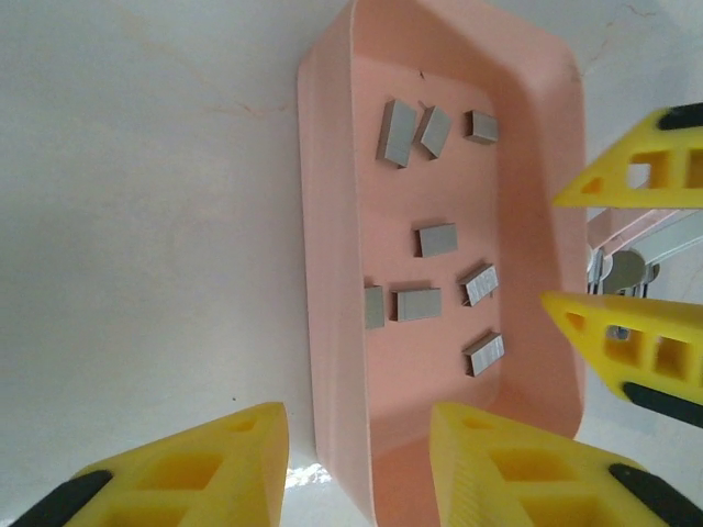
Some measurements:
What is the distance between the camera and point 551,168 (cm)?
approximately 20.3 centimeters
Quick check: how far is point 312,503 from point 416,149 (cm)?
approximately 15.2 centimeters
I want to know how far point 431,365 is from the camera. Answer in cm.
approximately 20.1 centimeters
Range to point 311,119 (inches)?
approximately 5.7 inches
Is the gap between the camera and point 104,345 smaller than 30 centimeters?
yes
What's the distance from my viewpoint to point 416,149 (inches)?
approximately 7.5 inches
